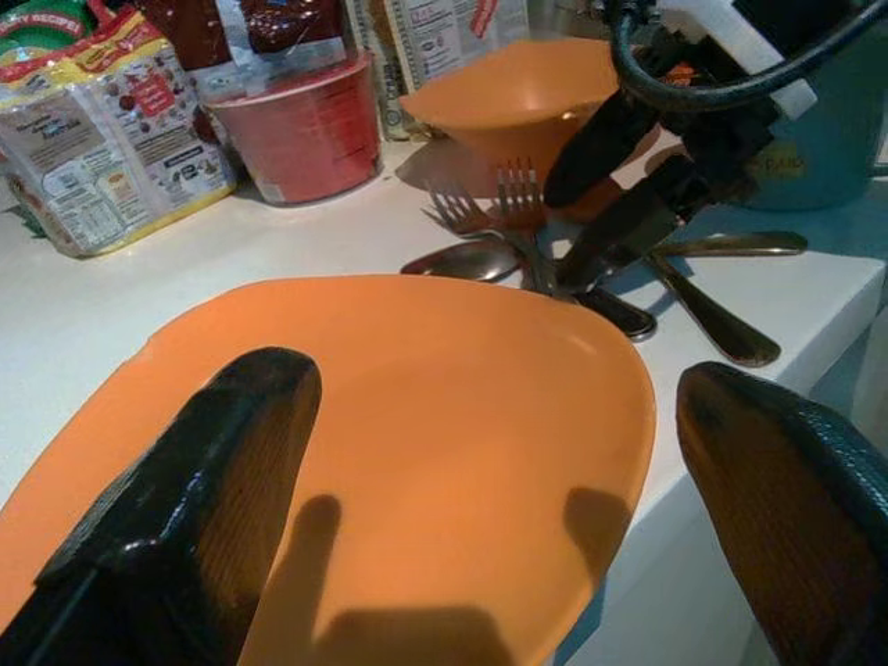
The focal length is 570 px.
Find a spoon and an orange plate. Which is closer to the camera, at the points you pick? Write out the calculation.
Spoon: at (486, 260), depth ≈ 29.4 cm
Orange plate: at (476, 465), depth ≈ 18.5 cm
Compare the depths: 18.5 < 29.4
Answer: orange plate
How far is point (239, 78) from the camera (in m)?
0.46
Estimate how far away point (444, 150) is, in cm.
46.6
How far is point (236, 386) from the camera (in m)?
0.08
